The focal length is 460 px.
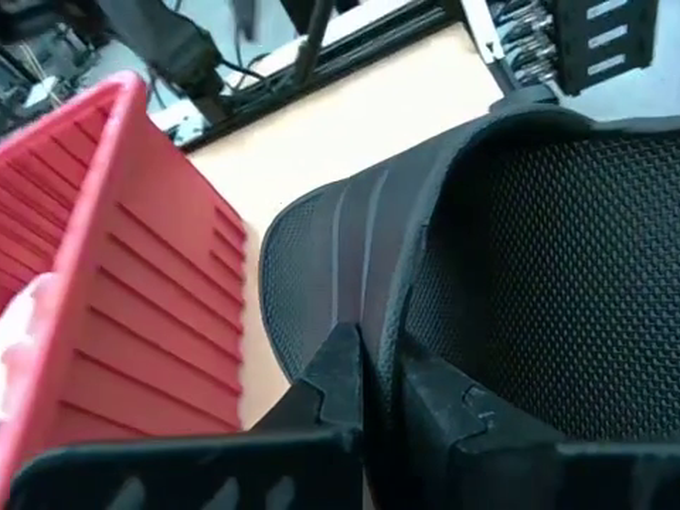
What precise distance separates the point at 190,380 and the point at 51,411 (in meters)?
0.12

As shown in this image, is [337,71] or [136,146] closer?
[136,146]

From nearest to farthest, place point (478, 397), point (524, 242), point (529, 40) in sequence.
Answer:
point (478, 397) → point (524, 242) → point (529, 40)

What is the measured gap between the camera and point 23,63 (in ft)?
13.16

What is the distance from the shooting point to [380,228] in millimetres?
106

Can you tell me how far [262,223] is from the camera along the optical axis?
0.54m

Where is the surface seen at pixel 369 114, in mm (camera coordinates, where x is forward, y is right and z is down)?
(570, 36, -175)

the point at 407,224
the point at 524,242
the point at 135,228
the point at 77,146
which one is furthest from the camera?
the point at 77,146

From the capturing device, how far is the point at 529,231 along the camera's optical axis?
0.13m

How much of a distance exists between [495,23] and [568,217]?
49.4cm

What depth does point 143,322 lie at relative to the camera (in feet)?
1.07

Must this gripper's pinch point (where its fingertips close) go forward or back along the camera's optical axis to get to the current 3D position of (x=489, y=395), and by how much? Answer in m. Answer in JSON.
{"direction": "back", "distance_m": 0.041}

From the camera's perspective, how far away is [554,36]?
0.61 m

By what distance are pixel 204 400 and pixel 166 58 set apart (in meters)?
0.45

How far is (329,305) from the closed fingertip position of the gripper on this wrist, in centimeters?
1.9

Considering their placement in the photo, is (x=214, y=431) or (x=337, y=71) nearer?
(x=214, y=431)

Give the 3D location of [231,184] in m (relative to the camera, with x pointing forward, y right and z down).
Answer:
(0.611, -0.145, -0.094)

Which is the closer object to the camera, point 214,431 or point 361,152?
point 214,431

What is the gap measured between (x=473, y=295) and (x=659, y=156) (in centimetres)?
6.0

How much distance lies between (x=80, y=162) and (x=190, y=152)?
0.780ft

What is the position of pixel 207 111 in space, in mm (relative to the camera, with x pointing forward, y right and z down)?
(673, -196, -212)

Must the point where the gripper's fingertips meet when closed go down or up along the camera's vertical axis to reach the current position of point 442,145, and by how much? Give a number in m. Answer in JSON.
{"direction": "up", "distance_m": 0.044}

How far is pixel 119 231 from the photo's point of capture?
1.074ft

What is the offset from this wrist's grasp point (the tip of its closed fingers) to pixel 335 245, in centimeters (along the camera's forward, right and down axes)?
(2.0, -0.9, -2.3)

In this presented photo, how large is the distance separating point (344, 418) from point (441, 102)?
51.4cm

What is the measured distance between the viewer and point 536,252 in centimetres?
13.1

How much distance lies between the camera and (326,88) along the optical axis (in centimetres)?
64.6
